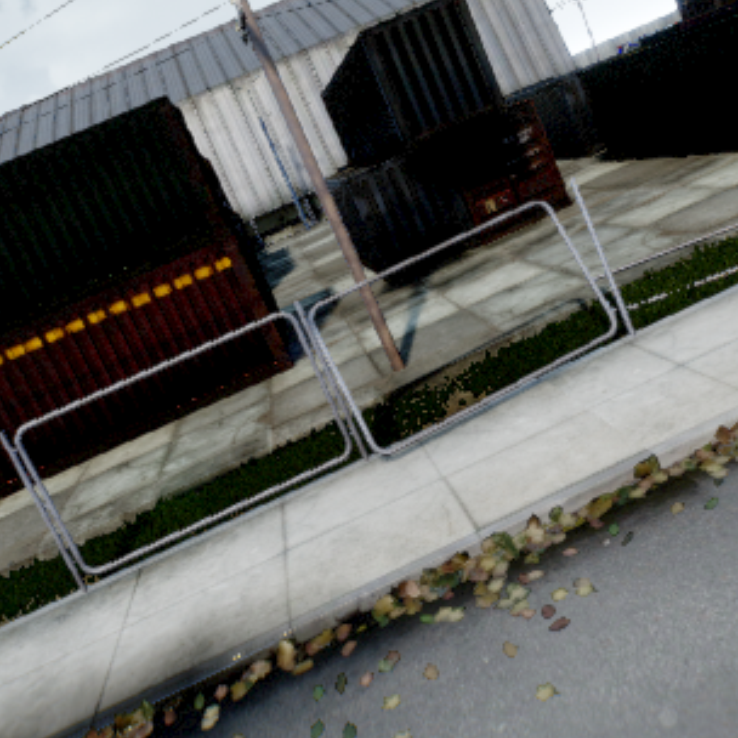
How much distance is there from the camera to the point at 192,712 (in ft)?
23.0

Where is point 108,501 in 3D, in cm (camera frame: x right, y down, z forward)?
(-423, 205, 1291)

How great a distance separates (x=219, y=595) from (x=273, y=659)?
1306 millimetres

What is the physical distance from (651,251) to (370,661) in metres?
9.39

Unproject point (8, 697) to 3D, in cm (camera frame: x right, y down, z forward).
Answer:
(-360, 321, 818)

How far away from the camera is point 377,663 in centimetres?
655

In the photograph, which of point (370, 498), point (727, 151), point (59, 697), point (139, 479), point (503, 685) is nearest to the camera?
point (503, 685)

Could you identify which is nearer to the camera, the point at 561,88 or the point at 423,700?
the point at 423,700

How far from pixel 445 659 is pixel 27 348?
12041 millimetres

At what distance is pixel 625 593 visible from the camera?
6.07m

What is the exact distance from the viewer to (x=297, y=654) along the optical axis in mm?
7108

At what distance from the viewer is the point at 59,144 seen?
47.6 feet

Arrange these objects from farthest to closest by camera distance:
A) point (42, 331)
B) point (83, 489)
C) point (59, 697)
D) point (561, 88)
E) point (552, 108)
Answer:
point (552, 108) → point (561, 88) → point (42, 331) → point (83, 489) → point (59, 697)

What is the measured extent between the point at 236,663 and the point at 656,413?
4.65 meters

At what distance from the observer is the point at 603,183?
21.5 metres

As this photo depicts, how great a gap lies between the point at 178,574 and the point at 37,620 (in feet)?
6.36

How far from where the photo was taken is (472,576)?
279 inches

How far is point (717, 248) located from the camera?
39.2 feet

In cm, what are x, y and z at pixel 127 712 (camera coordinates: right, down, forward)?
(-209, 292, 713)

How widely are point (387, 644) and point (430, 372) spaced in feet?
19.5

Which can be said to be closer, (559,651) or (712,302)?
(559,651)

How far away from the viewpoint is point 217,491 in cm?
1140
